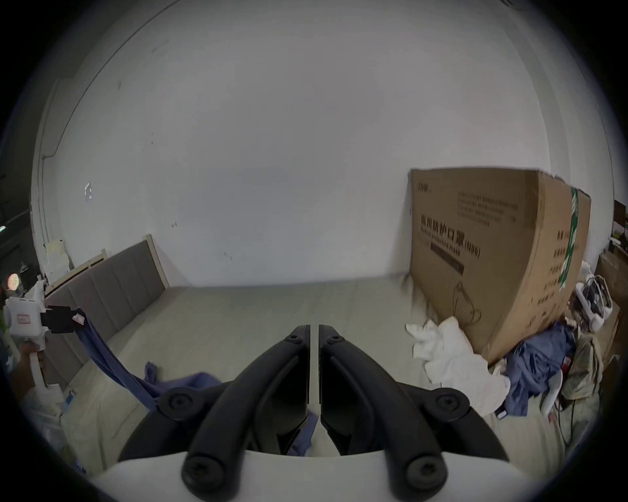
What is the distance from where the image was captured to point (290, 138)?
2.284 ft

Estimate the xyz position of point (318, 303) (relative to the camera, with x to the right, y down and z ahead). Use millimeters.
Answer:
(19, 209, 726)

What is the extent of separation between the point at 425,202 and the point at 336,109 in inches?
20.75

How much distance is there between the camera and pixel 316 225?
2.719 feet

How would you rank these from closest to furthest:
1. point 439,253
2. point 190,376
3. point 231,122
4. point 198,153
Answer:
point 190,376
point 439,253
point 231,122
point 198,153

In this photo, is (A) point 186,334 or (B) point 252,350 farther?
(A) point 186,334

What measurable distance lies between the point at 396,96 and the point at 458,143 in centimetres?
37.2

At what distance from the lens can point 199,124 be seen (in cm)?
67.4

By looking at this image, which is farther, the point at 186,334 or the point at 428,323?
the point at 186,334

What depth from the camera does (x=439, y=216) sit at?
0.529 metres

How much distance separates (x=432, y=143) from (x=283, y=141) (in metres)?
0.669

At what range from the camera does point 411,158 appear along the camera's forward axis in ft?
2.235

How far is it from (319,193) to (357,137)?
297 millimetres

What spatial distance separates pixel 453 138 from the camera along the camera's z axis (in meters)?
0.610

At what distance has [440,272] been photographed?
0.551 m

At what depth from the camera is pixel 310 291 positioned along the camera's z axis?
2.708 feet

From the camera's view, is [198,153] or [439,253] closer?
[439,253]

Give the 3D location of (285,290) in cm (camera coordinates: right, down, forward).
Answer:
(-13.3, 18.3, 85.9)

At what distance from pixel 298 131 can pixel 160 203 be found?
34.98 inches

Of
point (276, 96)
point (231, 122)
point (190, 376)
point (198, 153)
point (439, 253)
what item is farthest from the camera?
point (198, 153)

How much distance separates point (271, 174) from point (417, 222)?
66.8 cm

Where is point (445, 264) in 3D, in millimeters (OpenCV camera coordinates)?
(436, 41, 515)

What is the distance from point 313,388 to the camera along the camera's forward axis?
0.400m
